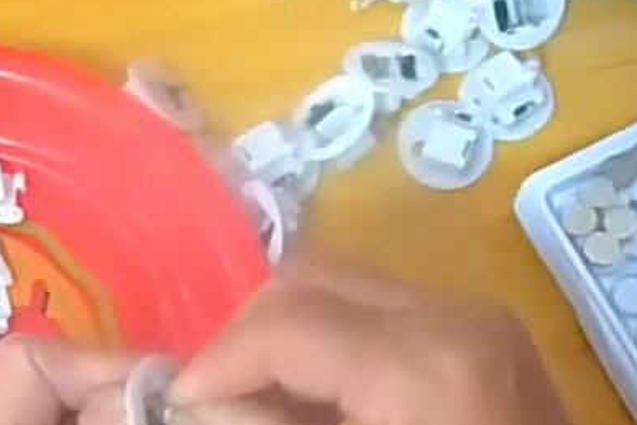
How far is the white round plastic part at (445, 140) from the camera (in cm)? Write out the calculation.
Opposite edges: (396, 145), (494, 145)
Physical size ~ 3.5 cm
Size in the image = 494 - 396 = 98 px
Focal length ~ 1050 px
Depth = focal length * physical size / size in the image = 1050 * 3.5 / 98 = 37.5 cm
